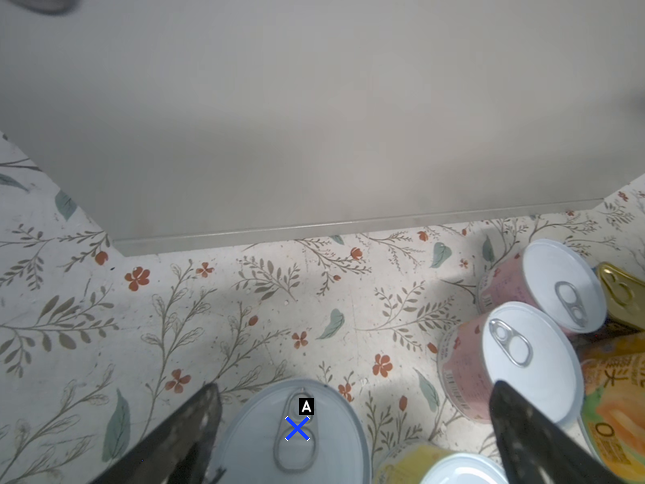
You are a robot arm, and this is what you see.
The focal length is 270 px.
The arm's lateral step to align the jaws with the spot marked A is 2.7 cm left.
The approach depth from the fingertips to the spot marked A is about 2.2 cm.
